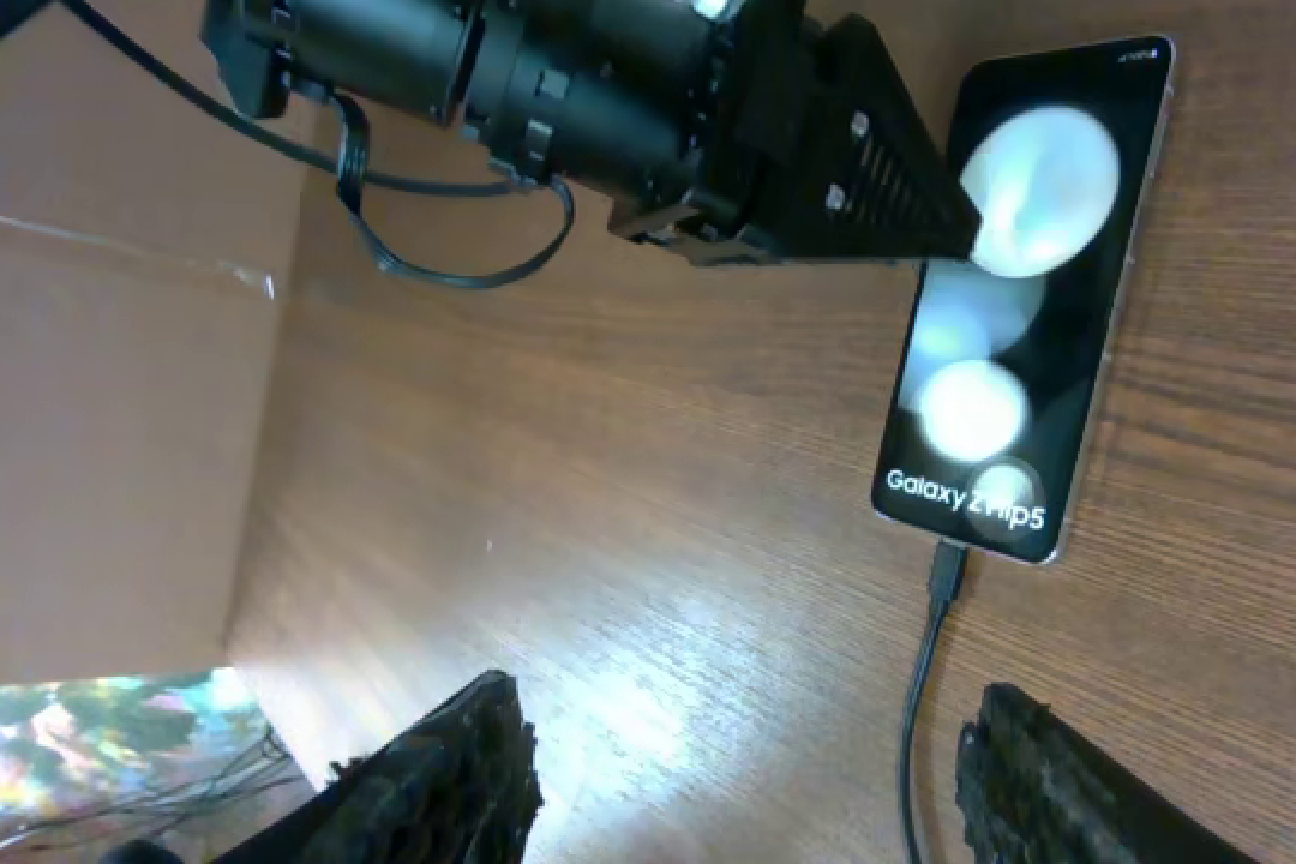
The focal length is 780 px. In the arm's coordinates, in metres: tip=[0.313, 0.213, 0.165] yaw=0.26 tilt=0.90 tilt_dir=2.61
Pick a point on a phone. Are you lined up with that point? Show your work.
Phone: pixel (1062, 109)
Where the gripper would land, going straight down: (1155, 625)
Error right in the image ≈ -0.015 m
Error up in the image ≈ 0.163 m
Image right, in the arm's axes = (cos(yaw), sin(yaw)) = (cos(0.26), sin(0.26)) = (0.966, 0.257)
Image up, in the arm's axes = (-sin(yaw), cos(yaw)) = (-0.257, 0.966)
Move = error right × image right + error up × image up = -0.015 × (0.966, 0.257) + 0.163 × (-0.257, 0.966) = (-0.056, 0.154) m
New position = tip + move = (0.313, 0.213) + (-0.056, 0.154) = (0.257, 0.367) m
Length of the move = √((-0.056)² + 0.154²) = 0.164 m
Lined up (within 0.02 m)? 0.164 ≥ 0.02, so no
